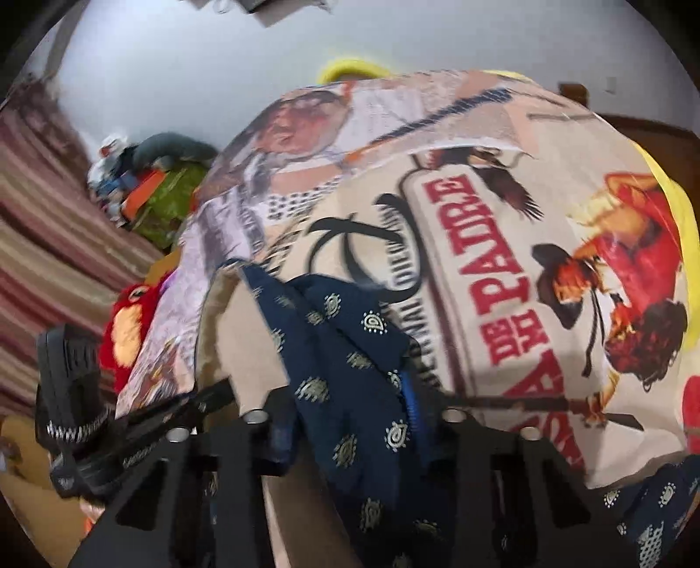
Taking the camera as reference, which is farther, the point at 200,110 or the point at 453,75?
the point at 200,110

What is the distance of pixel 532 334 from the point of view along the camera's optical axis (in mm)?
119

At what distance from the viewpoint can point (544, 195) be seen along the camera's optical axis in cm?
15.8

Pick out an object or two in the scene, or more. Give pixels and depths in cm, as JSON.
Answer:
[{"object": "navy garment", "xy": [350, 350], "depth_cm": 11.3}]

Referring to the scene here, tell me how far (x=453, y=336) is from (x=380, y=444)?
68mm

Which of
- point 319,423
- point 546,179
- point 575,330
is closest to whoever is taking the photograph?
point 319,423

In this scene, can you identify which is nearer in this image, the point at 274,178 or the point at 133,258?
the point at 274,178

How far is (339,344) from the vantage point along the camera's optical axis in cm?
11.4

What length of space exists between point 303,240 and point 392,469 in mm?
190

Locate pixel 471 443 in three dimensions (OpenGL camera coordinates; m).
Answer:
(0.034, -0.042, -0.063)

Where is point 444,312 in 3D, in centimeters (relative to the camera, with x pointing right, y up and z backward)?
(4.9, -0.9, -13.8)

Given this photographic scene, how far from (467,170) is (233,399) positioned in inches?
9.66

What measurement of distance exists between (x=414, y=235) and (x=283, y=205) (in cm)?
25.0

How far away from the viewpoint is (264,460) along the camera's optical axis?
6.6cm

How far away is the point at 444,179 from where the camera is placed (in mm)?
192

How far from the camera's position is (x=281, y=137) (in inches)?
15.15

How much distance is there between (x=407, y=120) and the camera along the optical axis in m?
0.30

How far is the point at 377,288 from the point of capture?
0.16 metres
